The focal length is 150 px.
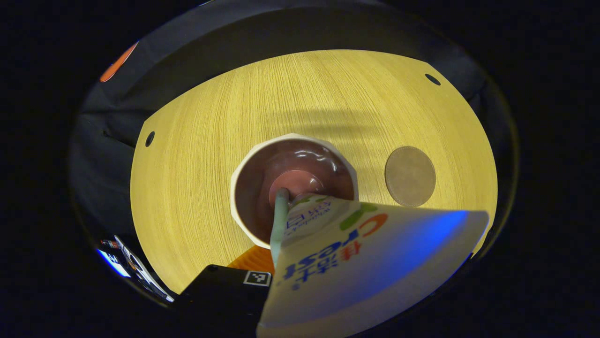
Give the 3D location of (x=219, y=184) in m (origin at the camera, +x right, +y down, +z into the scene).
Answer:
(-0.171, 0.031, 0.290)

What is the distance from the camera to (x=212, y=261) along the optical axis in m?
0.26

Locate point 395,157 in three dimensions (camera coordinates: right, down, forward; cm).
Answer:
(20.2, -3.6, 26.2)

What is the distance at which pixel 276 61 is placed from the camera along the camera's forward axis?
327 mm

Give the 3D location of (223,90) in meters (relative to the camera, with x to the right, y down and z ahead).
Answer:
(-0.210, -0.258, 0.323)

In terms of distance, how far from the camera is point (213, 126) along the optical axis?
317mm

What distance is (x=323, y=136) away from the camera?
0.28 m

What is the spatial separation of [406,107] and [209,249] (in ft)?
2.09

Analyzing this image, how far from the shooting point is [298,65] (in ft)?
1.05

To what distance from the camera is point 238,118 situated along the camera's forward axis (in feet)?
1.00

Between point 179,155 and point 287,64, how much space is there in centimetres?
42.0

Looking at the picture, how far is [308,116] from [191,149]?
30.5cm

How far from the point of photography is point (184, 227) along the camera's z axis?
277 millimetres

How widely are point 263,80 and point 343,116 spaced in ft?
0.78

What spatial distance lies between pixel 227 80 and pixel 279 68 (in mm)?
159

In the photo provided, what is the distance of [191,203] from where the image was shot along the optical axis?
288mm

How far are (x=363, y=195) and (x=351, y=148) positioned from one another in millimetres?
104

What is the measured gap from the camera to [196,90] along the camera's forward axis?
33.4cm
